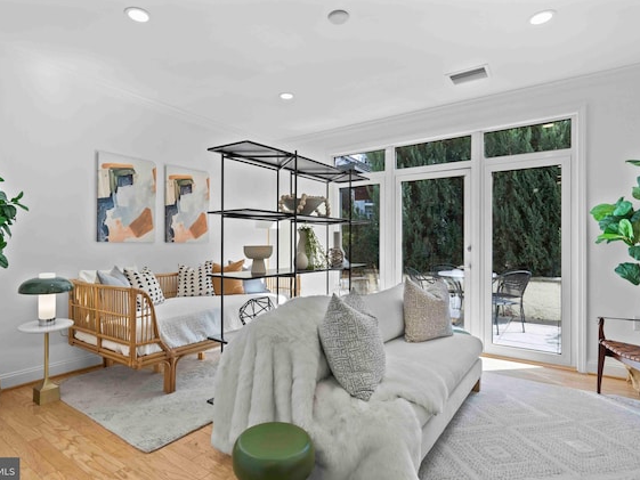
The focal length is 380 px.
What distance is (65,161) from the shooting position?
3276 mm

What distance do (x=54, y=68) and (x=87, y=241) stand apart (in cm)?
150

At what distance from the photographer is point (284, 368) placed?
1.73 m

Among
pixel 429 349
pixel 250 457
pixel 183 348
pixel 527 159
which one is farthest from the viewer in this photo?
pixel 527 159

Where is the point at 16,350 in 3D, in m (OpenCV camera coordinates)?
(-2.46, 0.90, 2.99)

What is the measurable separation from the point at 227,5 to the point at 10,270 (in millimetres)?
2615

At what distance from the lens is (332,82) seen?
3607mm

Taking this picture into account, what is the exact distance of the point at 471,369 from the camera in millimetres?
2685

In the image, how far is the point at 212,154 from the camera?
4.63 metres

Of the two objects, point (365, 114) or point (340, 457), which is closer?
point (340, 457)

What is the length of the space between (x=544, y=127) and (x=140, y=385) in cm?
439

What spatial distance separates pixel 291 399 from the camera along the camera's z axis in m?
1.68

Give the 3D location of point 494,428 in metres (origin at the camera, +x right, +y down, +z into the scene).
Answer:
(1.09, 1.17, 2.42)

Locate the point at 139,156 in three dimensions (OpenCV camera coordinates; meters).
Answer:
(-1.86, -0.86, 3.86)

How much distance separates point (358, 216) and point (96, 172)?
10.2ft

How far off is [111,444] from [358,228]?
11.8 ft

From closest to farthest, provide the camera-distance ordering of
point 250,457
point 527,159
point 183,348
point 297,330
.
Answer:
point 250,457, point 297,330, point 183,348, point 527,159

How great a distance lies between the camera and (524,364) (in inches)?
149

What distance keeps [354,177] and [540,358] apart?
2.57 m

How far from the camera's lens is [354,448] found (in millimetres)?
1520

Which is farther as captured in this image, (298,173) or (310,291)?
(310,291)

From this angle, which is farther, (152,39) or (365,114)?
(365,114)

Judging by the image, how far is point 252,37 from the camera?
9.15ft
